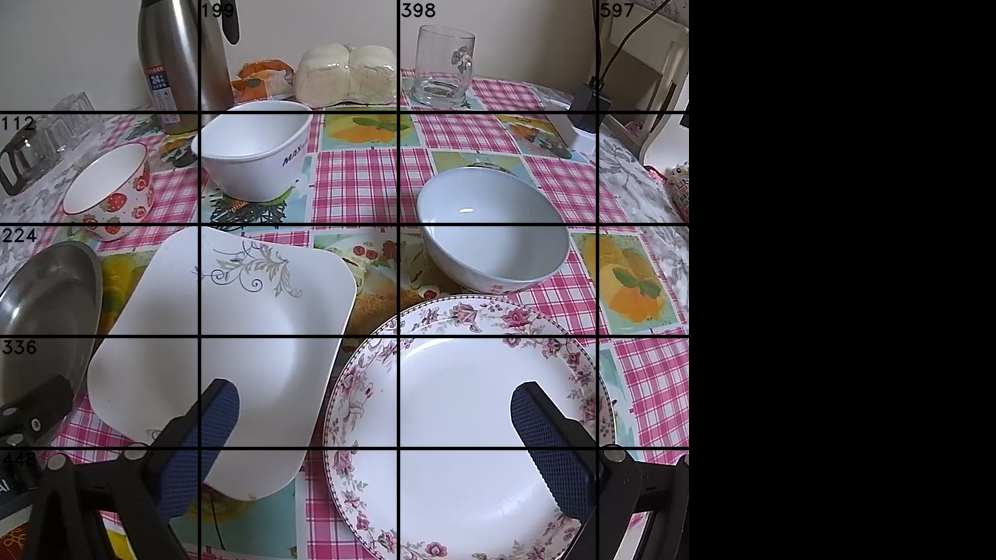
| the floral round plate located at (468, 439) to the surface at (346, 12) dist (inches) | 24.9 |
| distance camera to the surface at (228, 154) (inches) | 12.3 |
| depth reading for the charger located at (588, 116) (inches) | 12.5 |
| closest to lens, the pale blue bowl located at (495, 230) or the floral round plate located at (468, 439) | floral round plate |
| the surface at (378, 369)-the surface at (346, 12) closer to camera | surface at (378, 369) |
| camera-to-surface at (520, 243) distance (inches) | 9.2 |
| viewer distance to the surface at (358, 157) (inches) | 13.1 |
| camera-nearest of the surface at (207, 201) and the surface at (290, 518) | surface at (290, 518) |
